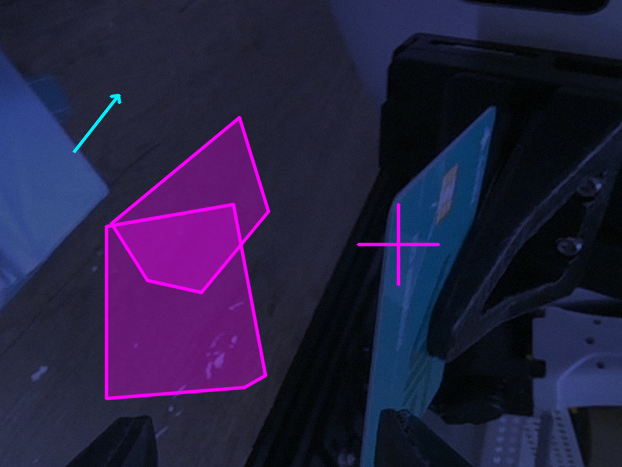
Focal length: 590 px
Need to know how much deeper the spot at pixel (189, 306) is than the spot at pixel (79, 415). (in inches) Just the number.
3.1

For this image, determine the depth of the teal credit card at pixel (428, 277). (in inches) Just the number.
4.9

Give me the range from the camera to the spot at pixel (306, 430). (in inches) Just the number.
17.5

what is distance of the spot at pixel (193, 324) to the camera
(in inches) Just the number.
14.3

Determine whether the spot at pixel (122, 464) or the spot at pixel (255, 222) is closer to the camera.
spot at pixel (122, 464)

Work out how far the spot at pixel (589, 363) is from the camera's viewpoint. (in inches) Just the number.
16.4

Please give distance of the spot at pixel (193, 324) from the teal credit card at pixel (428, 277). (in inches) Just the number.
10.3

